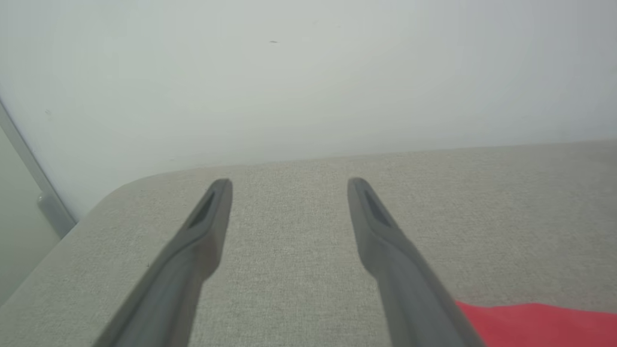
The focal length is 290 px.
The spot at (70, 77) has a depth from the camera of 56 centimeters.
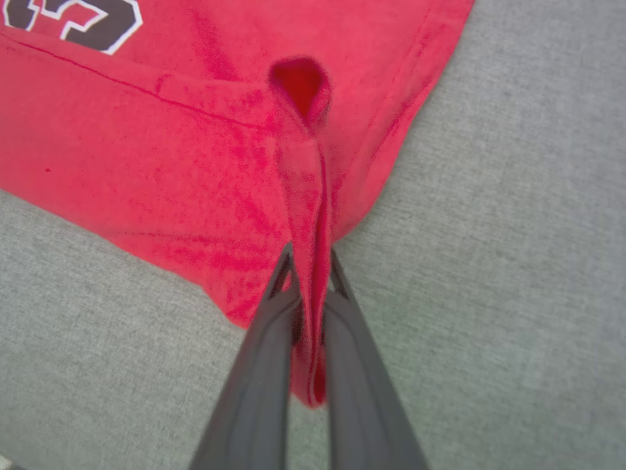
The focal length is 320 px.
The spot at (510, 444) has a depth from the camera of 12 centimeters.
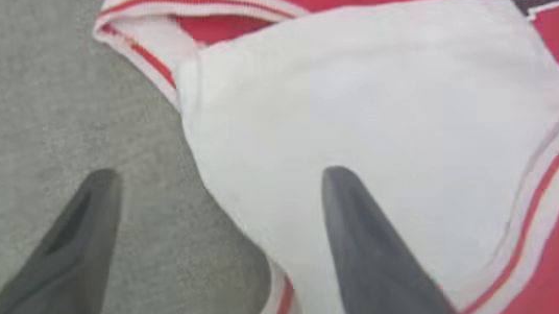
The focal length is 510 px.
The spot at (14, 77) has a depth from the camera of 18 centimeters.
